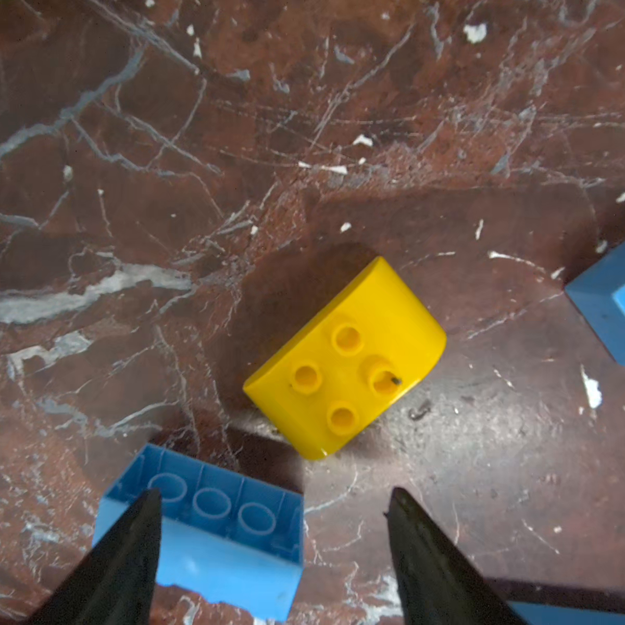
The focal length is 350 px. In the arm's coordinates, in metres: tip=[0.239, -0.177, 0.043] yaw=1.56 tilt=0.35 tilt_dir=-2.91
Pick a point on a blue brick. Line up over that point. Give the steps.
Blue brick: pixel (231, 532)
Going straight down, the gripper lands at: (278, 443)
Error right in the image ≈ -0.014 m
Error up in the image ≈ -0.017 m
Image right, in the arm's axes = (cos(yaw), sin(yaw)) = (cos(1.56), sin(1.56)) = (0.011, 1.000)
Image up, in the arm's axes = (-sin(yaw), cos(yaw)) = (-1.000, 0.011)
Move = error right × image right + error up × image up = -0.014 × (0.011, 1.000) + (-0.017) × (-1.000, 0.011) = (0.017, -0.014) m
Goal = tip + move = (0.239, -0.177) + (0.017, -0.014) = (0.256, -0.191) m
Length of the move = √(0.017² + (-0.014)²) = 0.022 m
Already lined up (within 0.02 m)? 0.022 ≥ 0.02, so no
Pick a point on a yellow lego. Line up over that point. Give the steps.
Yellow lego: pixel (370, 346)
Going straight down, the gripper lands at: (278, 443)
Error right in the image ≈ 0.028 m
Error up in the image ≈ 0.040 m
Image right, in the arm's axes = (cos(yaw), sin(yaw)) = (cos(1.56), sin(1.56)) = (0.011, 1.000)
Image up, in the arm's axes = (-sin(yaw), cos(yaw)) = (-1.000, 0.011)
Move = error right × image right + error up × image up = 0.028 × (0.011, 1.000) + 0.040 × (-1.000, 0.011) = (-0.040, 0.028) m
Goal = tip + move = (0.239, -0.177) + (-0.040, 0.028) = (0.199, -0.149) m
Length of the move = √((-0.040)² + 0.028²) = 0.049 m
Already lined up (within 0.02 m)? 0.049 ≥ 0.02, so no
